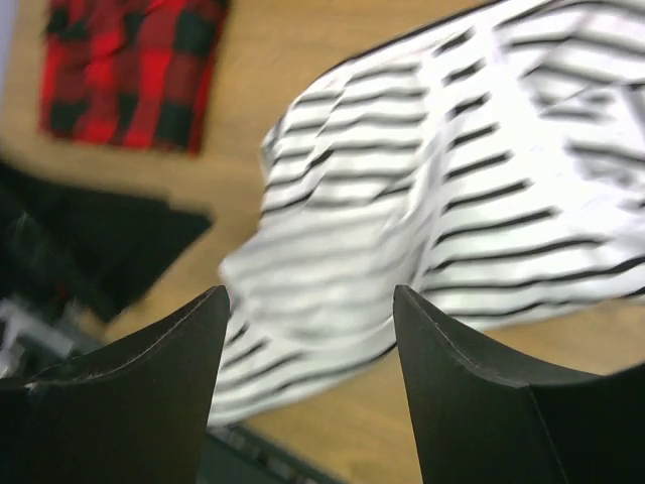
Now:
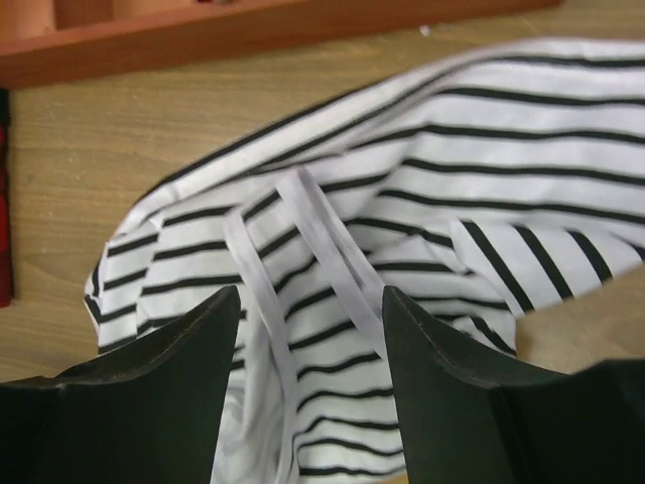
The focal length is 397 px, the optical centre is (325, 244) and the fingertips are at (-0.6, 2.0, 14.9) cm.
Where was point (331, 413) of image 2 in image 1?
[465, 253]
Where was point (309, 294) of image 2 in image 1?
[474, 131]
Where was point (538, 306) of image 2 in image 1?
out of view
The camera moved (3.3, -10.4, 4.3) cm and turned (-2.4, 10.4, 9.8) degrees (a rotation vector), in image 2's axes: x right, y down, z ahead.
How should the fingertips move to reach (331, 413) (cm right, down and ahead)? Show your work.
Same point in image 1: (465, 253)
Lens distortion: small
Corrected for the turn = (465, 253) rotated by (2.4, -10.4, -9.8) degrees = (387, 219)
Parallax in y = 219 - 413 = -194 px
Pixels from centre = 219 - 244 = -25 px
Depth = (focal length * move down - pixels from centre * move ahead) / parallax = (397 * (-10.4) - (-25) * 4.3) / (-194) = (-4128.8 - (-107.5)) / (-194) = -4021.3 / (-194) = 20.7 cm
Right of the camera = (x - centre x) * depth / focal length = (331 - 325) * 20.7 / 397 = 0.3 cm
Down from the camera = (y - centre y) * depth / focal length = (413 - 244) * 20.7 / 397 = 8.8 cm
From the fingertips = (right, down, depth) - fingertips = (0.3, 8.8, 20.7) - (-0.6, 2.0, 14.9) = (0.9, 6.8, 5.8) cm
Is that point where the fingertips would close? no
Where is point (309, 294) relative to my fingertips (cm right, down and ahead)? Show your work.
Same point in image 1: (474, 131)
Lens distortion: small
Corrected for the turn = (474, 131) rotated by (2.4, -10.4, -9.8) degrees = (376, 101)
Parallax in y = 101 - 294 = -193 px
Pixels from centre = 101 - 244 = -143 px
Depth = (focal length * move down - pixels from centre * move ahead) / parallax = (397 * (-10.4) - (-143) * 4.3) / (-193) = (-4128.8 - (-614.9)) / (-193) = -3513.9 / (-193) = 18.2 cm
Right of the camera = (x - centre x) * depth / focal length = (309 - 325) * 18.2 / 397 = -0.7 cm
Down from the camera = (y - centre y) * depth / focal length = (294 - 244) * 18.2 / 397 = 2.3 cm
From the fingertips = (right, down, depth) - fingertips = (-0.7, 2.3, 18.2) - (-0.6, 2.0, 14.9) = (-0.1, 0.3, 3.3) cm
Is that point where the fingertips would close? no
